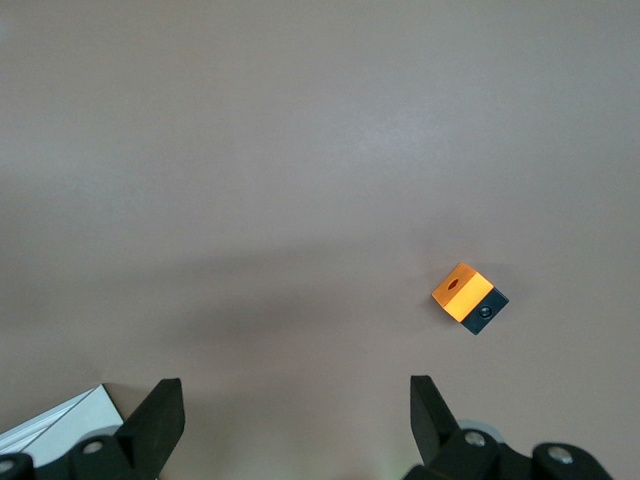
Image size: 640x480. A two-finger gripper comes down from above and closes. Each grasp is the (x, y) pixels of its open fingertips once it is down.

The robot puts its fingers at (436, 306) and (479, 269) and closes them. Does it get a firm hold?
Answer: Yes

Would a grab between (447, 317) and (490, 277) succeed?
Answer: Yes

